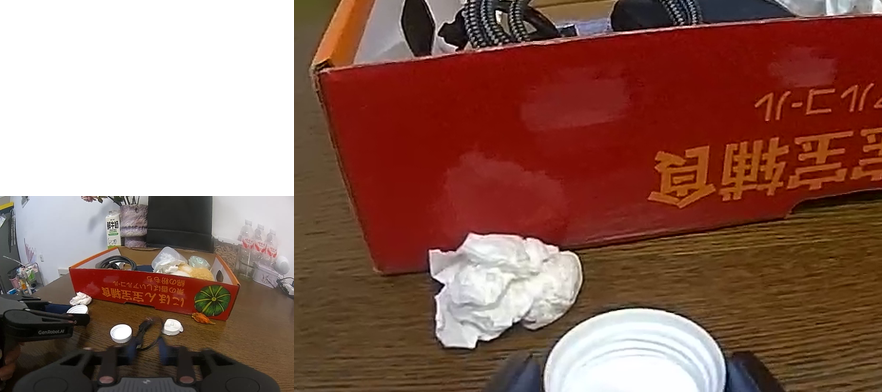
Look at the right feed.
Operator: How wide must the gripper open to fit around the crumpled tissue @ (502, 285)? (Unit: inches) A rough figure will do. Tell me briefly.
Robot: A gripper closing on the crumpled tissue @ (502, 285) needs an opening of about 1 inch.
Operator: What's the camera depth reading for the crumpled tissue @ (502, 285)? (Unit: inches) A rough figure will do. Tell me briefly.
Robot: In camera coordinates, the crumpled tissue @ (502, 285) has a depth of 7 inches.
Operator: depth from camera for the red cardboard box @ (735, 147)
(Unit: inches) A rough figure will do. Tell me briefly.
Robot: Relative to the camera, the red cardboard box @ (735, 147) sits at a depth of 8 inches.
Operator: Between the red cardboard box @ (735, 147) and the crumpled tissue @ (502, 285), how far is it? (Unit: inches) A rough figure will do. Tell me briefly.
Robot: The 3D distance between the crumpled tissue @ (502, 285) and the red cardboard box @ (735, 147) comes to 3 inches.
